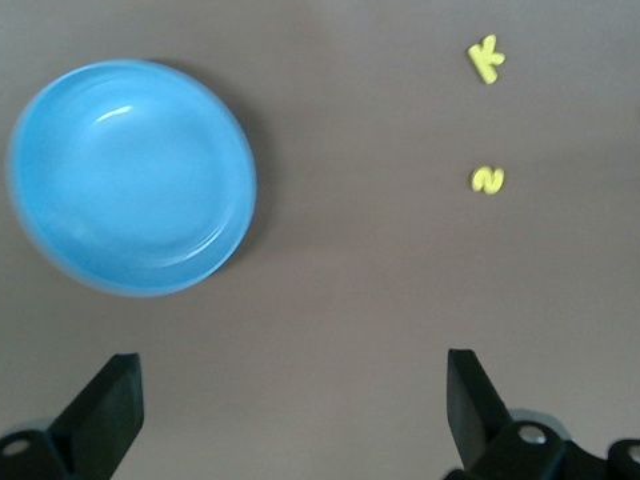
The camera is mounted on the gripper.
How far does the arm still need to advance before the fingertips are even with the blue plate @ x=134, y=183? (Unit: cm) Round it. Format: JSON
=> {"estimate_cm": 28}
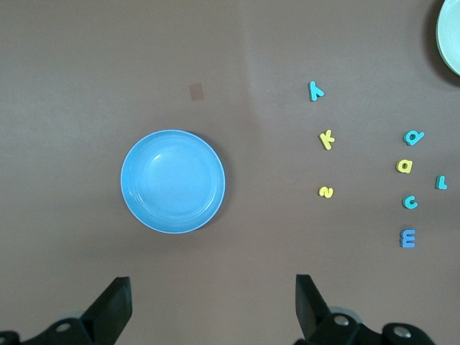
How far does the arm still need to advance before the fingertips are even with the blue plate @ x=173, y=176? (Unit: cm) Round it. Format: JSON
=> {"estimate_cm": 38}
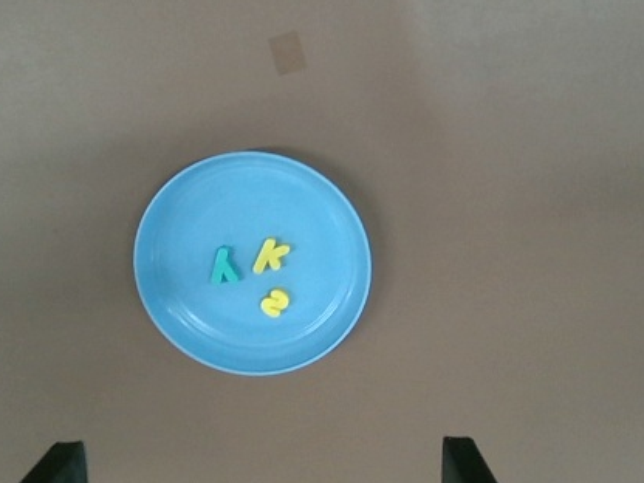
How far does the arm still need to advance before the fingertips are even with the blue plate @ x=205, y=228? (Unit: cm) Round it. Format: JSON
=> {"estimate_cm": 35}
